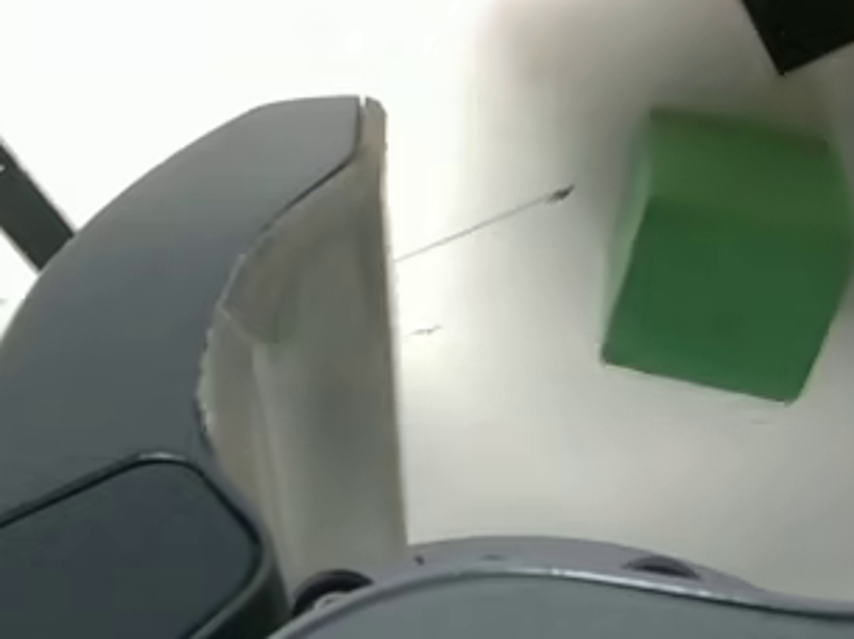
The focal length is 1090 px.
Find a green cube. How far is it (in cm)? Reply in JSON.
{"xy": [738, 238], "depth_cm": 19.5}
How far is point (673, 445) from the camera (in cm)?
27.6
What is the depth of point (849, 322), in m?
0.246
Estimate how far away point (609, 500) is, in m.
0.290
